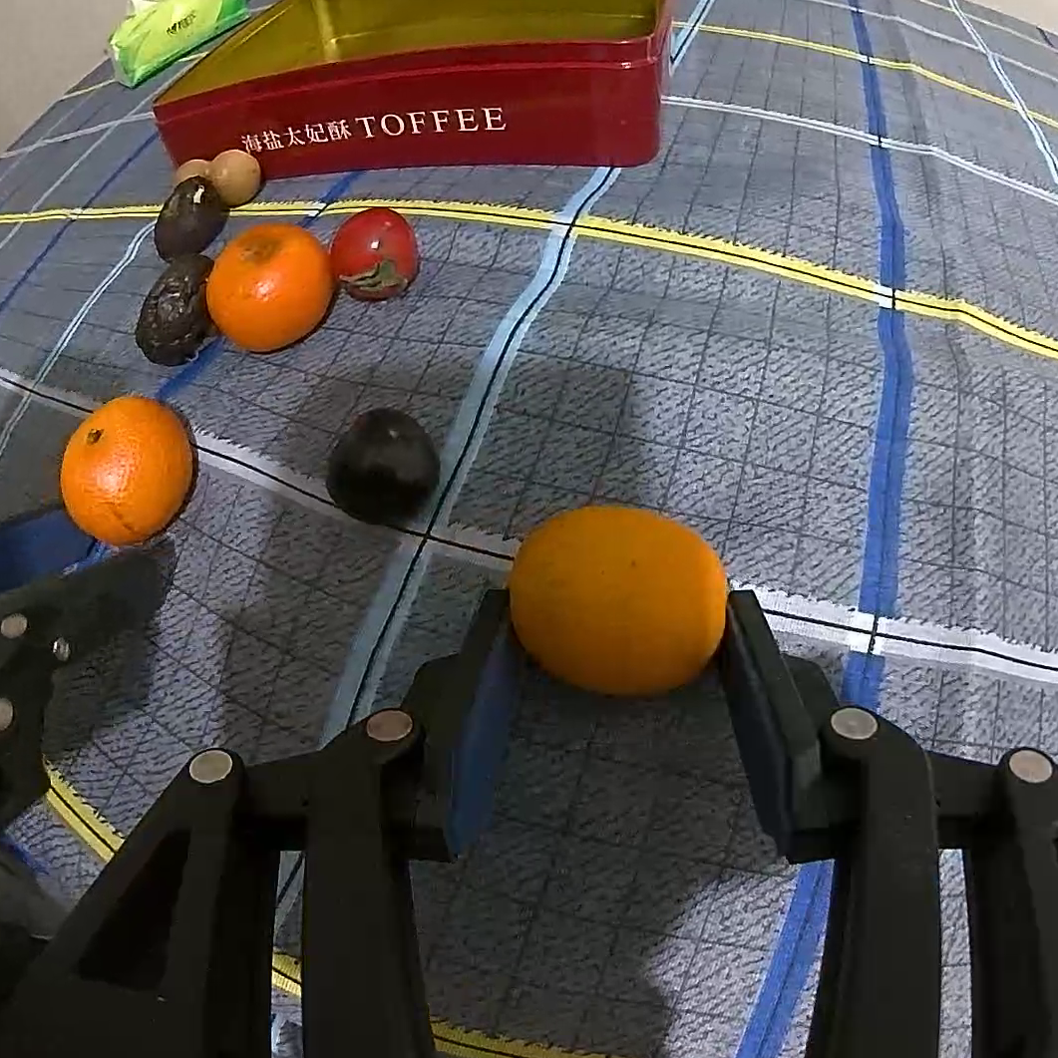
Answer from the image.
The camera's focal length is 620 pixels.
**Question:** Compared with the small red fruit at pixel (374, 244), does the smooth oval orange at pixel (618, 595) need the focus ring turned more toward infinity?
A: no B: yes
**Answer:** A: no

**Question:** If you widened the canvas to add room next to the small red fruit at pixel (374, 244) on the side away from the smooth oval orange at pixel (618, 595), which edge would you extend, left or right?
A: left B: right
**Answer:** A: left

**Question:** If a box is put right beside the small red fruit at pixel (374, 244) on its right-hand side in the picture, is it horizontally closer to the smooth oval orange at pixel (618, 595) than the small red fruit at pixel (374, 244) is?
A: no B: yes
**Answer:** B: yes

